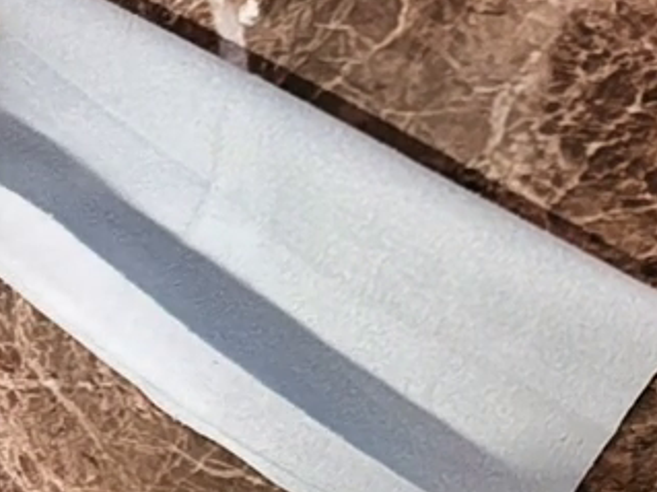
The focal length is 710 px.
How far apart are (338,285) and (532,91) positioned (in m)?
0.041

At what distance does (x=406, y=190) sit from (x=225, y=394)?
4.8 cm

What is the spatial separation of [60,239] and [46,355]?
0.085 ft

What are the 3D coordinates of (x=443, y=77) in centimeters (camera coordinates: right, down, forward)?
(1.7, -2.5, 10.0)

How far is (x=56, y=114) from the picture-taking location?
12.5cm

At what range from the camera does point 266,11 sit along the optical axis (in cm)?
10.9

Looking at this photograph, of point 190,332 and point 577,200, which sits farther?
point 190,332

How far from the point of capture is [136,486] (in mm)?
134

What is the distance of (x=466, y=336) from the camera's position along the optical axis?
10.4 cm

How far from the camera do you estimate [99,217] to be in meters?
0.124

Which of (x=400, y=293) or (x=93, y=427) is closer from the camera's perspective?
(x=400, y=293)

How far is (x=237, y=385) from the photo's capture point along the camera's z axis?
0.390 feet

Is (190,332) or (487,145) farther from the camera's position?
(190,332)

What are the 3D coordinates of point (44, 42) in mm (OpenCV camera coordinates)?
(-55, -37, 123)

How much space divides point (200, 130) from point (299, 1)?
0.026 m

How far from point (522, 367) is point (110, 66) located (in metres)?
0.085

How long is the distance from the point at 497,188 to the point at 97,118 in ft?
0.232

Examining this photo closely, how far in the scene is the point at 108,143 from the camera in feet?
0.397

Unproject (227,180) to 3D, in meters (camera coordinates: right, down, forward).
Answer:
(-0.016, -0.010, 0.113)

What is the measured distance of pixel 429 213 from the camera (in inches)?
4.02

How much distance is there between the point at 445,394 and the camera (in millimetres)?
106
